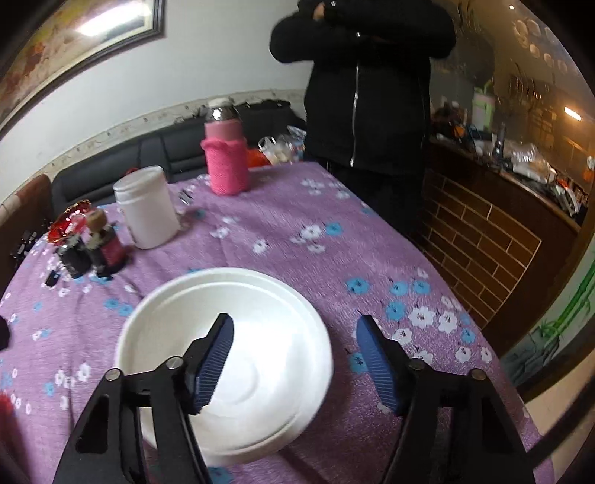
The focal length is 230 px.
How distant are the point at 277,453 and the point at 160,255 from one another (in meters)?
0.293

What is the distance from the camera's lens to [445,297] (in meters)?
0.218

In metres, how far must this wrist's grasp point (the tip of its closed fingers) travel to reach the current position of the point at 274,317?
0.053

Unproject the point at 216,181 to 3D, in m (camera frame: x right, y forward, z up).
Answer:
(-0.149, 0.409, 0.147)

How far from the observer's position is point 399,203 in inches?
23.10

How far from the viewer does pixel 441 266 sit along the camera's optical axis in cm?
75.1

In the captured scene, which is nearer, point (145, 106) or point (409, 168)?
point (409, 168)

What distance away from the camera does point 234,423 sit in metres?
0.130

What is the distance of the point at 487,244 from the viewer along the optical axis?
542 mm

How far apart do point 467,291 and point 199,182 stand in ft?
3.051

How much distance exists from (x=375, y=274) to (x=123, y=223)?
0.467 meters

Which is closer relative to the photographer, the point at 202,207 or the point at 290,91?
the point at 202,207

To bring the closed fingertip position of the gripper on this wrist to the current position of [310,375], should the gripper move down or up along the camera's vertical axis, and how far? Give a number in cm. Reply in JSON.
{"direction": "down", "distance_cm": 3.8}

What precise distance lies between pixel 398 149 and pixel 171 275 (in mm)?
554

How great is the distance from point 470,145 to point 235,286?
85.7 centimetres

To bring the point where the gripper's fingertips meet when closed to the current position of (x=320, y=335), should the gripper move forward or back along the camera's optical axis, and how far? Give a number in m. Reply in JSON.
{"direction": "forward", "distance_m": 0.024}

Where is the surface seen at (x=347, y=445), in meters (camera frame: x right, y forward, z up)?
(0.041, 0.126, -0.143)

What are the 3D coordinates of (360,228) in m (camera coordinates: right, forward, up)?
(0.097, 0.319, 0.042)

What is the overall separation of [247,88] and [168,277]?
150.7 cm

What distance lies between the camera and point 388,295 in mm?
228

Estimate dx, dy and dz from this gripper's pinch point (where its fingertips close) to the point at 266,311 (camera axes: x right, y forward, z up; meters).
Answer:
(-0.024, 0.056, -0.008)

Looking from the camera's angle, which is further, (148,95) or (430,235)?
(148,95)

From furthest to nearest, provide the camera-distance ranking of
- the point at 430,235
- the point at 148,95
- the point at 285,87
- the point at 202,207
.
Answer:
the point at 285,87 > the point at 148,95 > the point at 430,235 > the point at 202,207

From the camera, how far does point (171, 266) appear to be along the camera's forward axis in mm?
279

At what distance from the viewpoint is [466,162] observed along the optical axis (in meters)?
0.524

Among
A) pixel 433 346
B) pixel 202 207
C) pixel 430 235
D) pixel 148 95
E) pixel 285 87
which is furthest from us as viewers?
pixel 285 87

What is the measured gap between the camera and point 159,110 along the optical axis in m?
1.079
